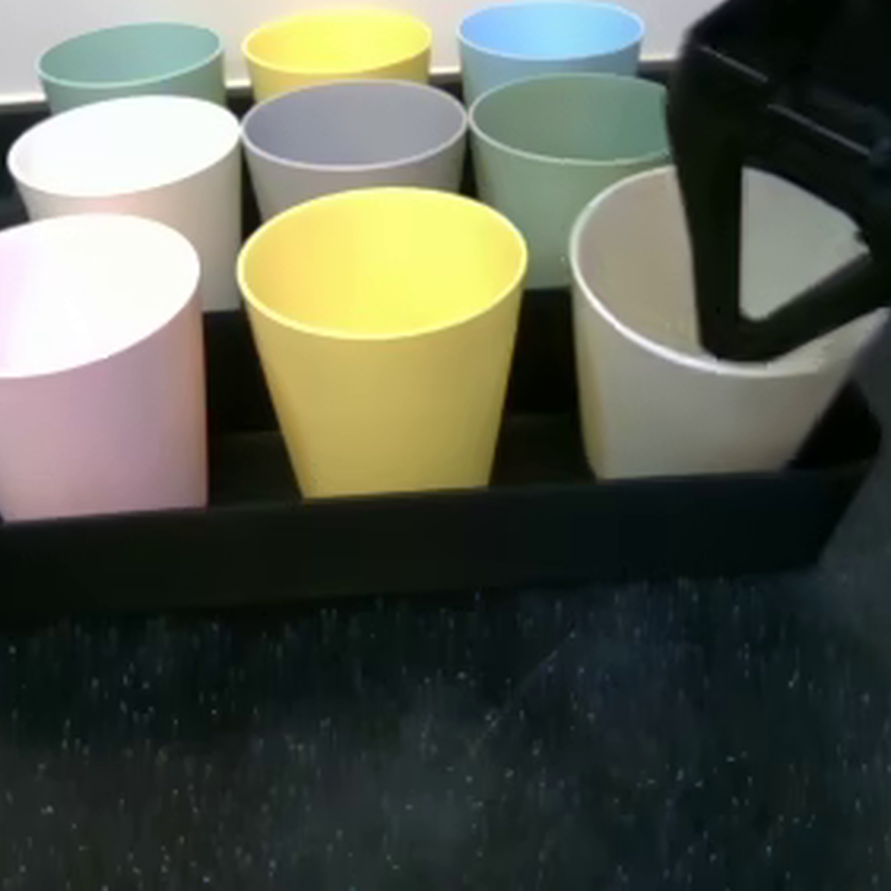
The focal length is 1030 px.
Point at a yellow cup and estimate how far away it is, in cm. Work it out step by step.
Location: (382, 271)
Endpoints: (377, 188), (397, 488)
Size in the image = √((397 − 377)² + (488 − 188)²) = 301 px
Physical size ≈ 9.2 cm
Depth = focal length × physical size ÷ size in the image = 1030 × 9.2 ÷ 301 = 31.5 cm
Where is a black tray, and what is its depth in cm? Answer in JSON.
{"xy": [550, 527], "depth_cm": 27.9}
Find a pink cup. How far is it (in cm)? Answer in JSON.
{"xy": [49, 318], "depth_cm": 30.5}
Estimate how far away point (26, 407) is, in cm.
24.9
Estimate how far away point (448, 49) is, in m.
0.51
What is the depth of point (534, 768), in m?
0.24
